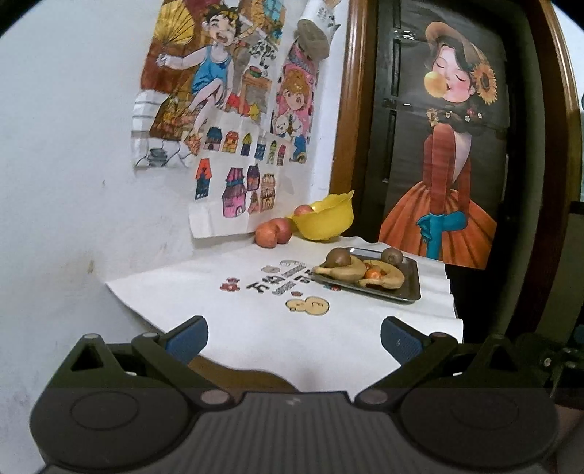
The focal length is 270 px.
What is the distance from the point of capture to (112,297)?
13.84 inches

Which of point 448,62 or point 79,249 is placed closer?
point 79,249

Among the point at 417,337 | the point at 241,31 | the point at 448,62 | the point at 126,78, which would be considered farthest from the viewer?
the point at 448,62

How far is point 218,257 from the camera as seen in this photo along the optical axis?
542 mm

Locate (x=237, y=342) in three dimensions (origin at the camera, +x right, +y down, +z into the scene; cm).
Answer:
(-6.2, 9.9, 28.1)

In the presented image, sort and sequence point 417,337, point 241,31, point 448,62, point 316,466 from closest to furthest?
point 316,466 → point 417,337 → point 241,31 → point 448,62

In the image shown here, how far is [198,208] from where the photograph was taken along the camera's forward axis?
0.493 meters

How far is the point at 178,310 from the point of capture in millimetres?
318

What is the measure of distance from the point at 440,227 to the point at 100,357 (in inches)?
49.72

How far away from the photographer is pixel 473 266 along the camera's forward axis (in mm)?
1103

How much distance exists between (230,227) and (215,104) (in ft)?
0.878

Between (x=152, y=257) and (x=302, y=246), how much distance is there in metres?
0.419

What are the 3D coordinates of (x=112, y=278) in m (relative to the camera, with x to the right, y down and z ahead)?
(-0.280, 0.040, 0.349)

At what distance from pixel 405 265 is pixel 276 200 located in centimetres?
39.5

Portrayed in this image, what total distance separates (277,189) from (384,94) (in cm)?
72.1

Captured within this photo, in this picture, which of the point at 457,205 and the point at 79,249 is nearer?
the point at 79,249

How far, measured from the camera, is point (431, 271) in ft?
2.153

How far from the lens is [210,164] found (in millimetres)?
495

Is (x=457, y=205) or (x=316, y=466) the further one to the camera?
(x=457, y=205)

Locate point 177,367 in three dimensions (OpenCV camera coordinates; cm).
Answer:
(-3.5, 3.5, 7.0)

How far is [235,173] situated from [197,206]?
0.126m

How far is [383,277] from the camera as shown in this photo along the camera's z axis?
474 millimetres

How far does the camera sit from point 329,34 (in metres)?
0.641
